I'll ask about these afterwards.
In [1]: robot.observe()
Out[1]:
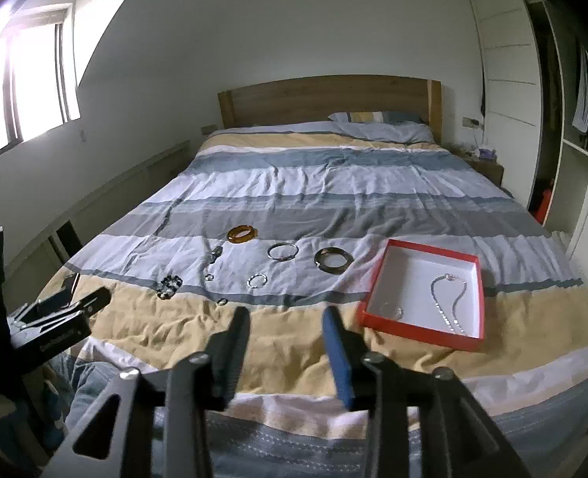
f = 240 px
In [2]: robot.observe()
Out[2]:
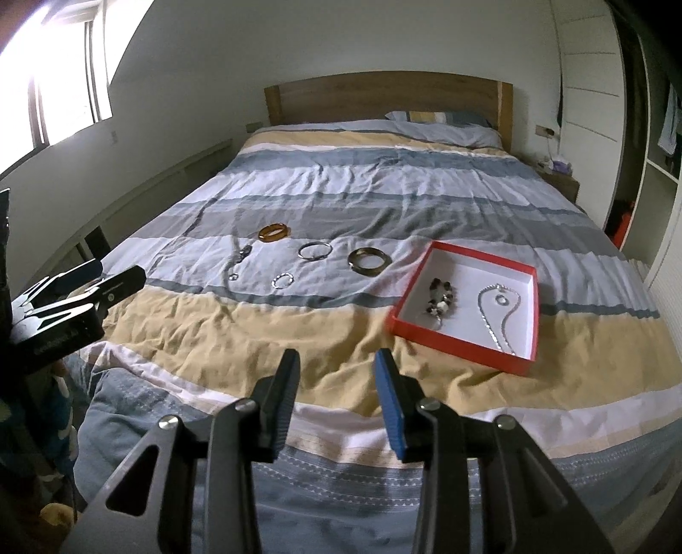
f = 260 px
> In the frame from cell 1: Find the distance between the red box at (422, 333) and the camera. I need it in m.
It's 0.301 metres away.
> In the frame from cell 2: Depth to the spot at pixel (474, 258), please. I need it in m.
0.428 metres or so.
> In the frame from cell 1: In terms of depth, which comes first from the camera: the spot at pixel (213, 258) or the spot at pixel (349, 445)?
That would be the spot at pixel (349, 445).
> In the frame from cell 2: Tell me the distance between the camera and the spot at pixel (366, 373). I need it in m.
Somewhere near 0.309 metres.
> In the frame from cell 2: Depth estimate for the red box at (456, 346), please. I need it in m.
The red box at (456, 346) sits about 0.303 metres away.
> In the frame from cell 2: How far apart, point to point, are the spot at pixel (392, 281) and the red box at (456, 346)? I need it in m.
About 0.165 metres, straight-line.
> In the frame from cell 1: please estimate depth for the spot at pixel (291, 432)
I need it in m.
The depth is 0.214 metres.
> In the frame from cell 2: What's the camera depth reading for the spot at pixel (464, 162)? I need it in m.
Maybe 0.995 metres.
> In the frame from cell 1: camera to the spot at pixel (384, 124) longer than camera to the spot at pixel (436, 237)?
yes
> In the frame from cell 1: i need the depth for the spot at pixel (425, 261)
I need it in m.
The depth is 0.455 metres.
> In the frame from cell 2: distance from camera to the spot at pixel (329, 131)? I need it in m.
It's 1.410 metres away.
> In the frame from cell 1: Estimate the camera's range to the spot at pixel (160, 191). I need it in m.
Depth: 1.032 metres.
